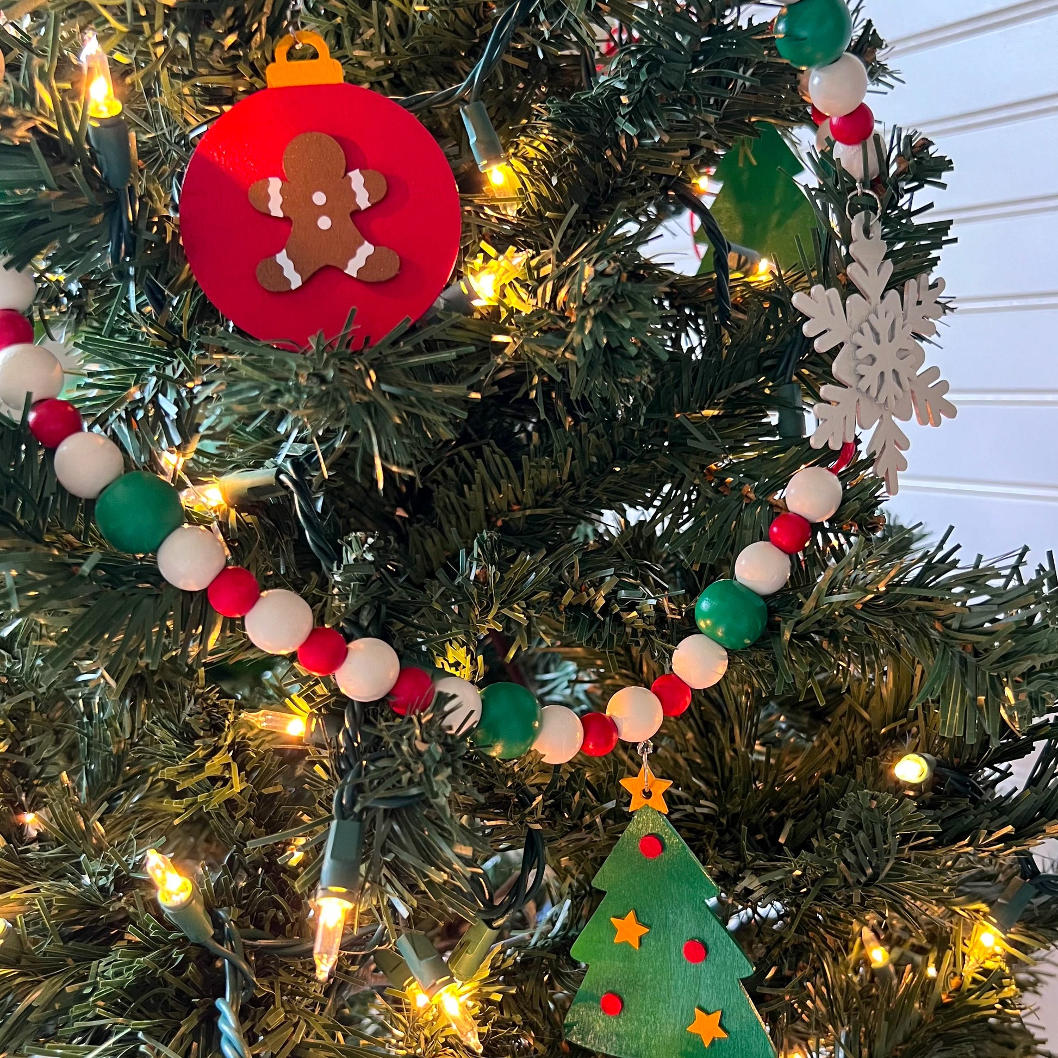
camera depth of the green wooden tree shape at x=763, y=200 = 53 centimetres.
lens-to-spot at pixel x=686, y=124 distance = 44 centimetres.
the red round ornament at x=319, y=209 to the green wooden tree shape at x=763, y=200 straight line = 20 centimetres.
